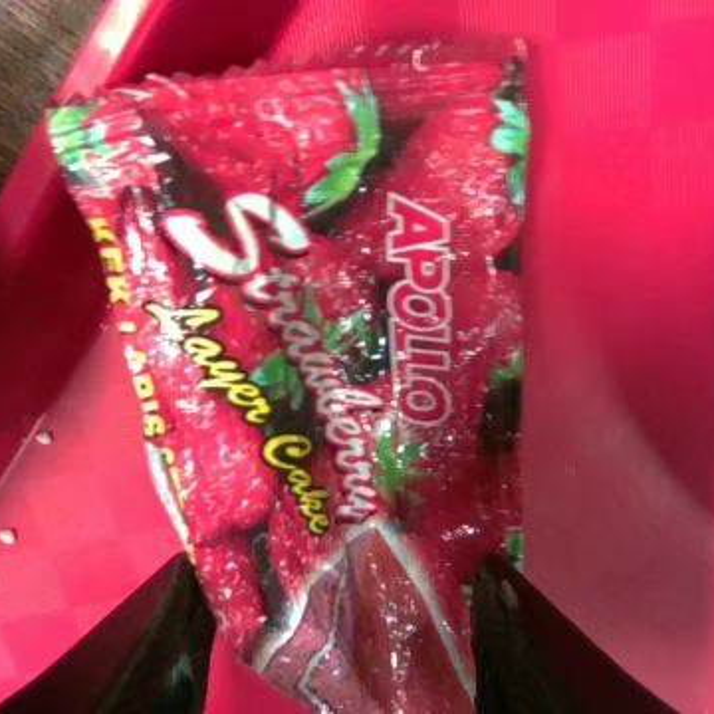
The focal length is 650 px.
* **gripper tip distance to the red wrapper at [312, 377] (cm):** 4
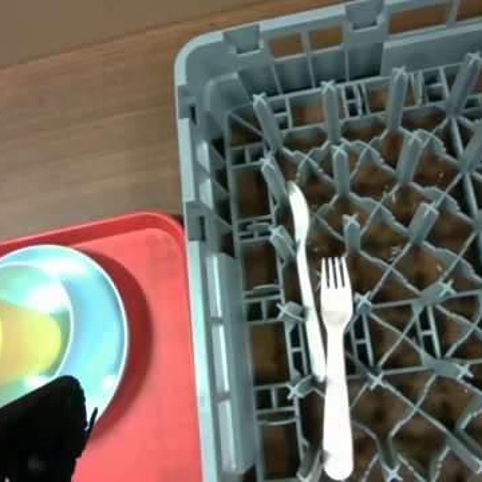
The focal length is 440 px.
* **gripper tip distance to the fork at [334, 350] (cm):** 24
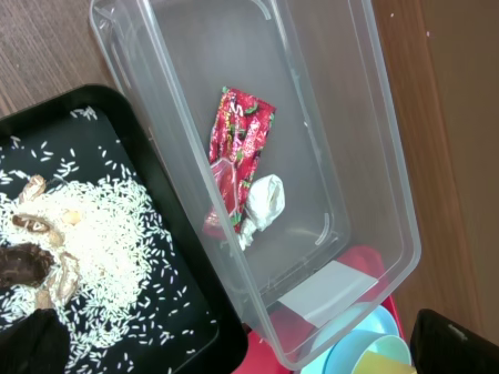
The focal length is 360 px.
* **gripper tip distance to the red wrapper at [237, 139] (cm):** 26
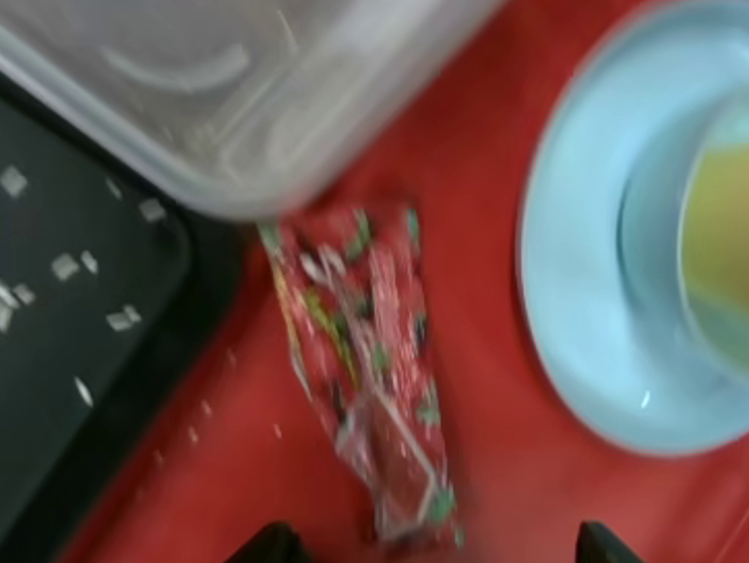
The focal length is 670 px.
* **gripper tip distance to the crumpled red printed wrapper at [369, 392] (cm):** 14
